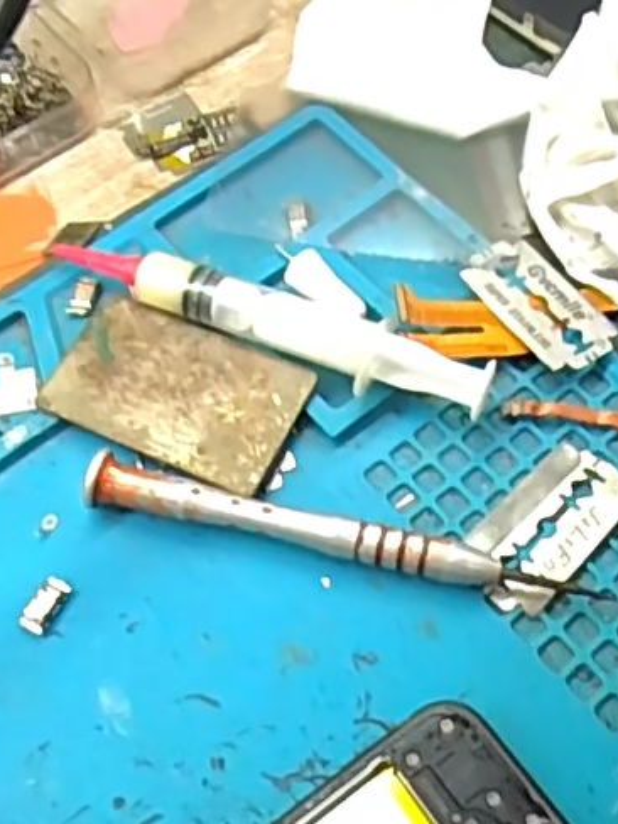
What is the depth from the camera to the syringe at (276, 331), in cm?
24.0
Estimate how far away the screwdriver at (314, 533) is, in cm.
21.6
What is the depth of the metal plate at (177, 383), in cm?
23.8
